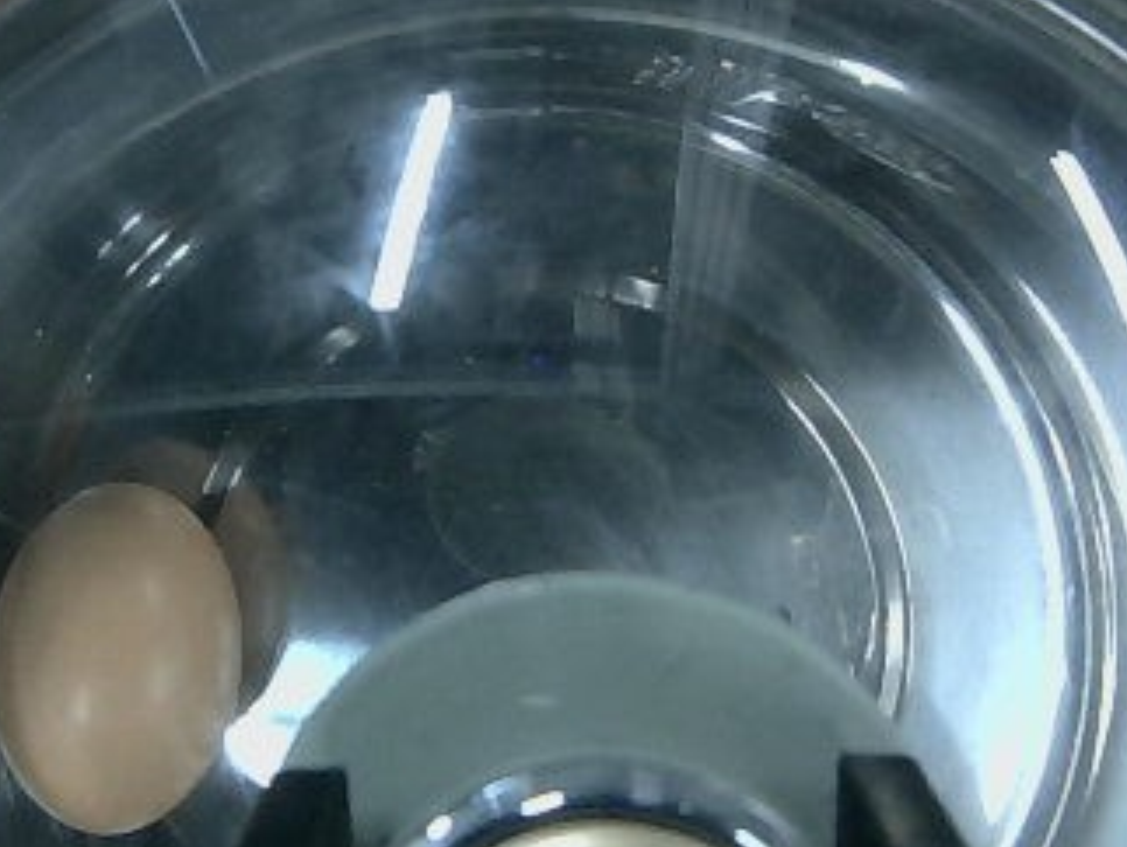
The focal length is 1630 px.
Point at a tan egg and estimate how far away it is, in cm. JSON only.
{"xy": [117, 603], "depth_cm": 26.6}
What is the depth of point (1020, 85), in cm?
22.4
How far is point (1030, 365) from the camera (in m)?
0.266
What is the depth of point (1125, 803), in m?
0.273
